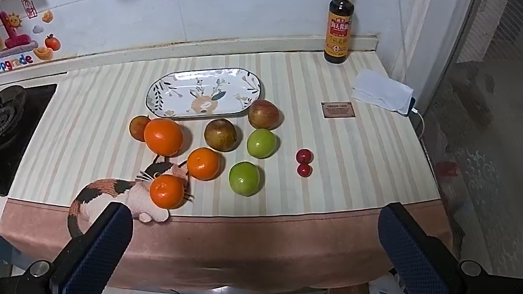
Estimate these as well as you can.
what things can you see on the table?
there are orange, green, brown and small red fruits, a patterned dish, a dark bottle with a red and yellow label, a small brown label and something white and flat with a cord by it.
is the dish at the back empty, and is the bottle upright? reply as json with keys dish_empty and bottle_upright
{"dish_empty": true, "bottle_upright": true}
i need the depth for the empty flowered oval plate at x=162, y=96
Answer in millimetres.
That's 697 millimetres.
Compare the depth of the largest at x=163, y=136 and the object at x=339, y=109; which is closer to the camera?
The largest is the nearer one.
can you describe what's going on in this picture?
it's a table or counter against a wall, covered with a striped cloth that has a cartoon cat on it. a bunch of loose fruit is spread out around a patterned dish, with a dark bottle at the back. black gripper fingers poke in from the bottom corners.
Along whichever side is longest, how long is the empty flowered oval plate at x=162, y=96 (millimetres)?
Somewhere around 284 millimetres.
